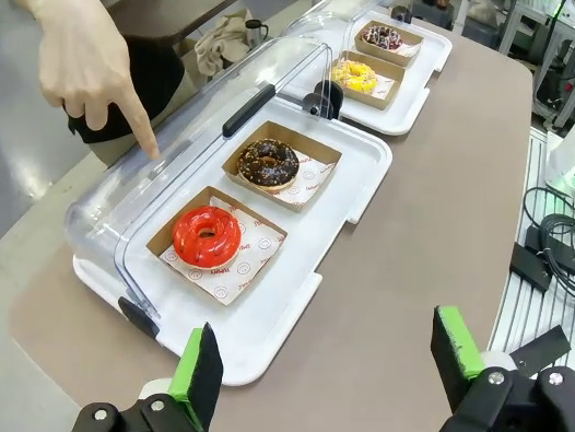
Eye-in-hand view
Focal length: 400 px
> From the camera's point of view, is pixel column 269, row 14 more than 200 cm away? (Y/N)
Y
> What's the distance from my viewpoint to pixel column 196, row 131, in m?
Roughly 0.406 m.
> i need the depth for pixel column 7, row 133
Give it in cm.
It's roughly 187.3 cm from the lens.
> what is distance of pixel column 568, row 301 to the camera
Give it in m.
Somewhere near 0.665 m.
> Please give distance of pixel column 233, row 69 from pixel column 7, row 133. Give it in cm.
It comes to 210.1 cm.
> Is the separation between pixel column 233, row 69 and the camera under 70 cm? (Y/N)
Y
